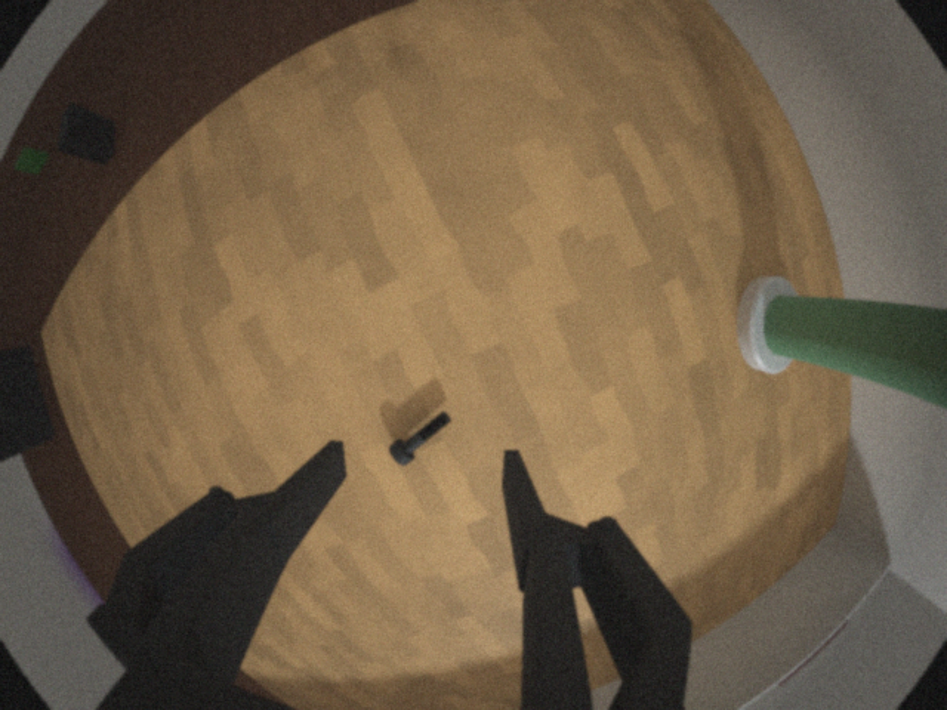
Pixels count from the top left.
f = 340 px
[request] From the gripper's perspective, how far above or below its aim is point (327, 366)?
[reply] That's 16mm up, gripper frame.
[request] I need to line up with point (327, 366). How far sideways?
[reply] 87mm left, more or less.
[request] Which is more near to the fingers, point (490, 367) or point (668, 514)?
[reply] Point (490, 367) is closer.
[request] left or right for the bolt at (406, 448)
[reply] left
